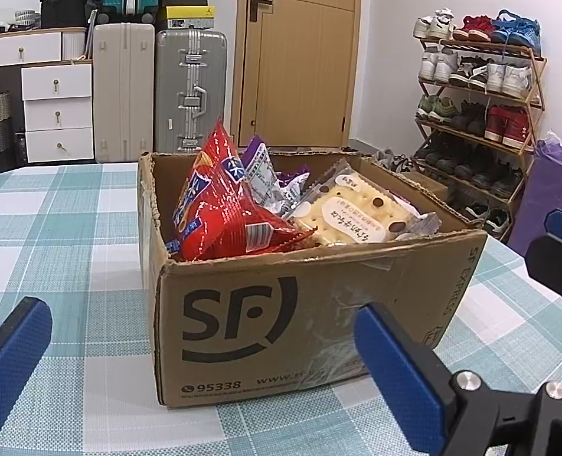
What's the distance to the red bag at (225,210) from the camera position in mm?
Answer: About 198 millimetres
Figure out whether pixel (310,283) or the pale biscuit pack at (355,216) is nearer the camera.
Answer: Pixel (310,283)
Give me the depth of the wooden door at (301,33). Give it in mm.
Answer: About 2730 millimetres
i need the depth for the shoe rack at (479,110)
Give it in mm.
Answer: About 1832 millimetres
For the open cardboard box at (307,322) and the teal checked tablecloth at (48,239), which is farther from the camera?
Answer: The teal checked tablecloth
